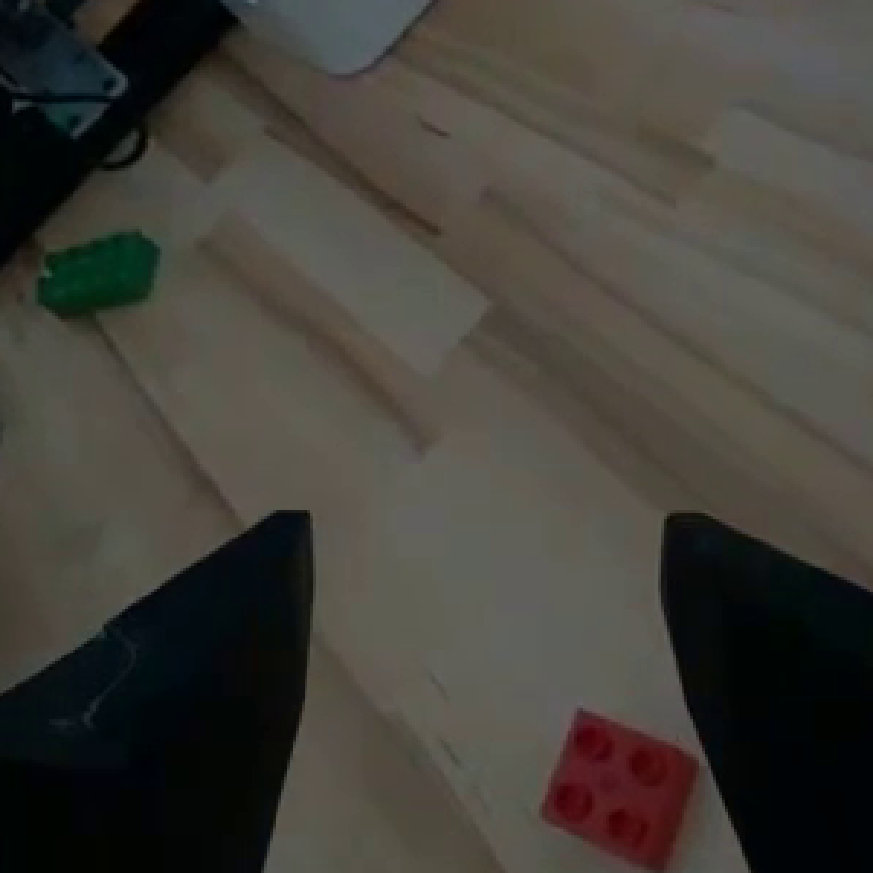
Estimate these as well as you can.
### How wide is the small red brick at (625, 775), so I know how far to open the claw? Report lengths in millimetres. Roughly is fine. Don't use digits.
Thirty-five millimetres.

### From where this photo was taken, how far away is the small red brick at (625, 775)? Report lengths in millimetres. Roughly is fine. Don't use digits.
Two hundred fifty-three millimetres.

